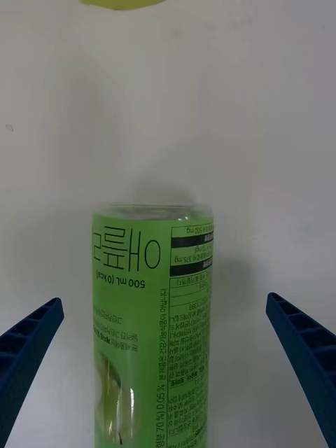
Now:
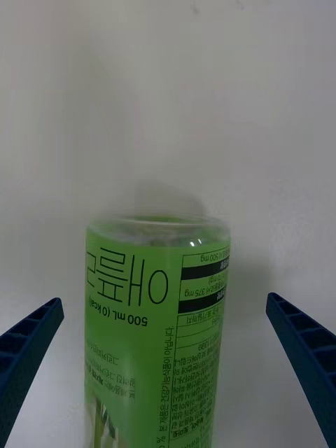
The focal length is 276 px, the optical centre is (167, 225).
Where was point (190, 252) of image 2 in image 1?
[178, 224]
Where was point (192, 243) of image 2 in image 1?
[179, 219]
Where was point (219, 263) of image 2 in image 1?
[203, 236]
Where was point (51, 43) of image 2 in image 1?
[57, 66]
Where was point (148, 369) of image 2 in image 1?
[147, 325]
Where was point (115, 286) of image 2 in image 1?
[118, 256]
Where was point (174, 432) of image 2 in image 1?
[172, 382]
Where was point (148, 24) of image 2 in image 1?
[138, 47]
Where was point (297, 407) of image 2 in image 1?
[285, 373]
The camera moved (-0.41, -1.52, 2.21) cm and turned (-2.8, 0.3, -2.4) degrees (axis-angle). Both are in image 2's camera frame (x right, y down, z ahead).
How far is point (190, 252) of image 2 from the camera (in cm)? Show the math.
In image 1: (178, 224)
Lens distortion: small
Corrected for the turn = (178, 224) rotated by (2.8, -0.3, 2.4) degrees = (177, 211)
Disparity in y = 211 − 252 = -41 px
Pixels from centre = 211 − 225 = -14 px
Depth = (focal length × move down − pixels from centre × move ahead) / disparity = (276 × (-1.52) − (-14) × 2.21) / (-41) = (-419.52 − (-30.94)) / (-41) = -388.58 / (-41) = 9.5 cm
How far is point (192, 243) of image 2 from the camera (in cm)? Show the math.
In image 1: (179, 219)
Lens distortion: small
Corrected for the turn = (179, 219) rotated by (2.8, -0.3, 2.4) degrees = (178, 206)
Disparity in y = 206 − 243 = -37 px
Pixels from centre = 206 − 225 = -19 px
Depth = (focal length × move down − pixels from centre × move ahead) / disparity = (276 × (-1.52) − (-19) × 2.21) / (-37) = (-419.52 − (-41.99)) / (-37) = -377.53 / (-37) = 10.2 cm
